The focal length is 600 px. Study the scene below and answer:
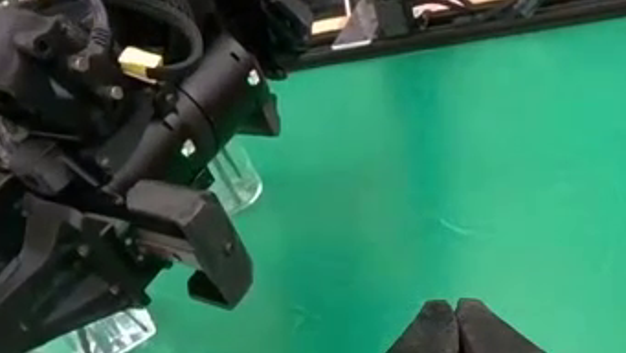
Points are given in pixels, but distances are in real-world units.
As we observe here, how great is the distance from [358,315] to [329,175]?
0.178 meters

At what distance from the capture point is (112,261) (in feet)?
0.794

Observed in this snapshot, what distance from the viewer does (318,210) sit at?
49.7 centimetres

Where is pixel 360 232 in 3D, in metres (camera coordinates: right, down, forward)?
(0.037, 0.043, 0.455)

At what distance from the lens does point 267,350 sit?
0.384 m

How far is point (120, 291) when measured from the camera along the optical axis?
25.2cm

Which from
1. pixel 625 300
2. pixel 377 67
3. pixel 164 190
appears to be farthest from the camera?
pixel 377 67

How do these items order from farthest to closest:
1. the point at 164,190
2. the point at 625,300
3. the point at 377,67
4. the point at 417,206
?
the point at 377,67 > the point at 417,206 > the point at 625,300 > the point at 164,190

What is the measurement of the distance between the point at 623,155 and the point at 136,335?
0.383 metres

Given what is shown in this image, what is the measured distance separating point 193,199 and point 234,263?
3.2 centimetres

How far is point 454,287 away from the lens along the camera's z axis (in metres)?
0.376

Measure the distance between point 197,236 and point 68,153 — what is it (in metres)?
0.074

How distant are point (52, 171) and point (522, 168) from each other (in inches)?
13.36

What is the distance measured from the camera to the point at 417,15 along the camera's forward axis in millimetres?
733

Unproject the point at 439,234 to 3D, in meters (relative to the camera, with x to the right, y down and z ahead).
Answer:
(0.092, 0.042, 0.424)

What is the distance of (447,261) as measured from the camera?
0.398 m

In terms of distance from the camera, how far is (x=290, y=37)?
0.360 metres

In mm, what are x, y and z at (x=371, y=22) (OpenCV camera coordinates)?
(77, -193, 773)

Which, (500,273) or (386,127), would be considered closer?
(500,273)

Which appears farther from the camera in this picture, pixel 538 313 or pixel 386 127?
pixel 386 127

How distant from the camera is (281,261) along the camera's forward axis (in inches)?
17.96

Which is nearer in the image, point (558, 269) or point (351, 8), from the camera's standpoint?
point (558, 269)

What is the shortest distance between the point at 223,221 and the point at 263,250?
25.3 cm
